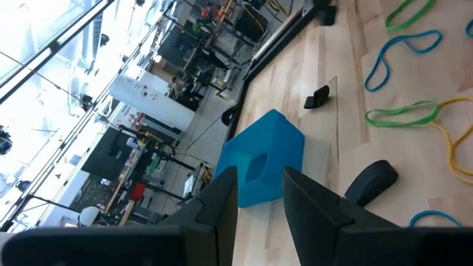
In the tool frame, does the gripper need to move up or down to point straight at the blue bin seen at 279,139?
down
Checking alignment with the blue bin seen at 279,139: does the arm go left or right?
right
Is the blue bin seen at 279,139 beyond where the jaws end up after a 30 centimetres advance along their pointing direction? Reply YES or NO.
NO
